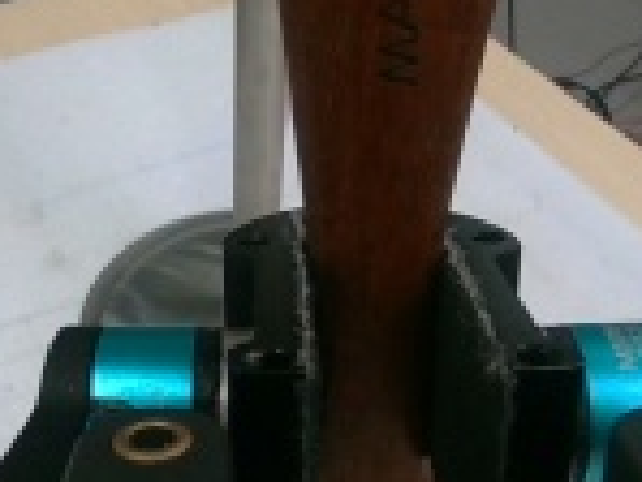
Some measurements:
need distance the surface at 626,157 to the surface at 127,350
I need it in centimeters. 49.4 centimeters
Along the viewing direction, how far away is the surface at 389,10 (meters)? 0.076 meters
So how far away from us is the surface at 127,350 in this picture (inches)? 3.2 inches
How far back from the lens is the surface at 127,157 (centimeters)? 49.1 centimeters
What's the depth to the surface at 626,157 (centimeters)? 53.6 centimeters
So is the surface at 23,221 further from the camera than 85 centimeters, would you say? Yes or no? no
